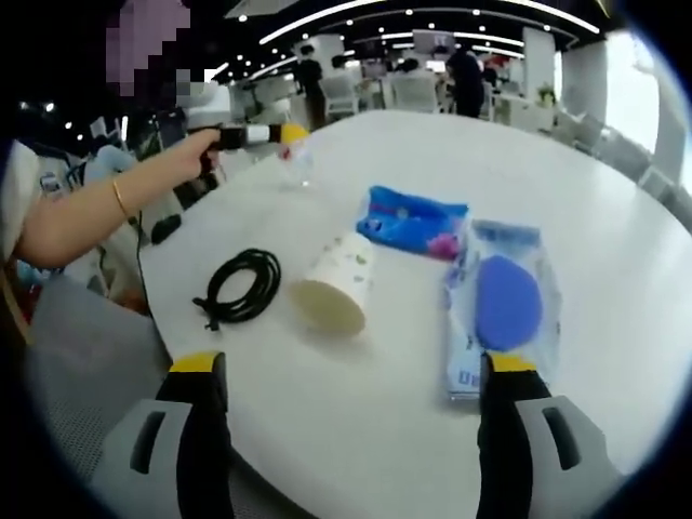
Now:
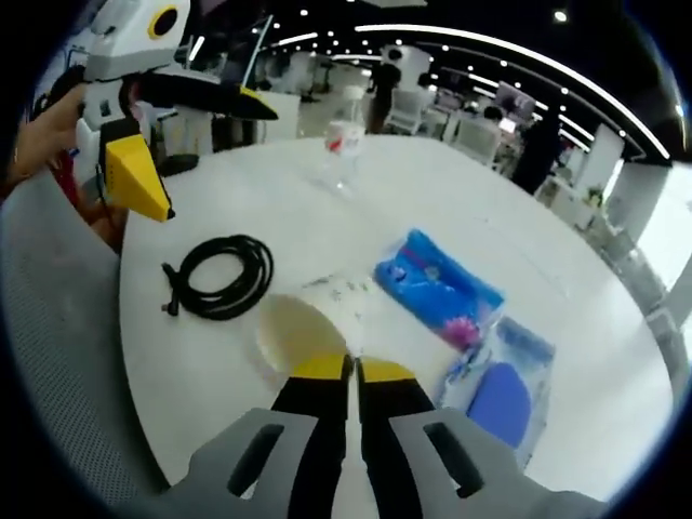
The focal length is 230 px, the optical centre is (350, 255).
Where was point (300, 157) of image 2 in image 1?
[263, 176]
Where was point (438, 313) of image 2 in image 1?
[420, 240]
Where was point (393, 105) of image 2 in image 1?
[326, 95]
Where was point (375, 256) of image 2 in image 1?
[353, 220]
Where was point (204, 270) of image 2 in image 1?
[226, 288]
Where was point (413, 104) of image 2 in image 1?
[344, 86]
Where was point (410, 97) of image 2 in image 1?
[338, 82]
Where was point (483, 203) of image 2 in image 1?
[434, 144]
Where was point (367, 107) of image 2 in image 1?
[303, 108]
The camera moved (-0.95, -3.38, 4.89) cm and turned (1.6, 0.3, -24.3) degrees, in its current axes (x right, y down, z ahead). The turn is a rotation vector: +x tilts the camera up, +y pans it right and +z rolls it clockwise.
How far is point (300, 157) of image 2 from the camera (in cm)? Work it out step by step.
Match in image 1: (263, 176)
Lens distortion: too large to triangulate
Depth: about 47.5 cm
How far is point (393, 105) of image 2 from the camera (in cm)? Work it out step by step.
Match in image 1: (326, 95)
Lens distortion: too large to triangulate
Depth: about 243.4 cm
